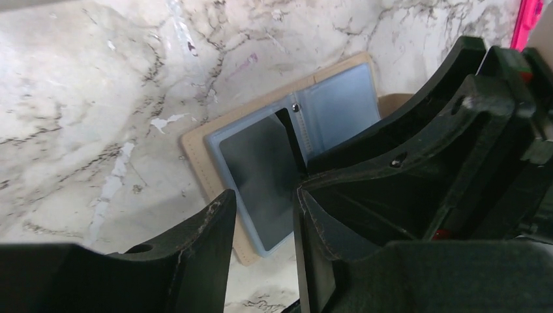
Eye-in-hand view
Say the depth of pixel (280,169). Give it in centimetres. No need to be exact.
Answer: around 19 cm
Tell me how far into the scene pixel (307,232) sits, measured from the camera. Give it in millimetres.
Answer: around 94 mm
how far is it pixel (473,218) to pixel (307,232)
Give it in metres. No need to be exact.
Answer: around 0.09 m
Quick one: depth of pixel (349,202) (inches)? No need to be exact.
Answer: around 6 in
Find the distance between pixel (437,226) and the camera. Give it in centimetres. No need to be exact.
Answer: around 14 cm
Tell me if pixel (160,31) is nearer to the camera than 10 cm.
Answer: no
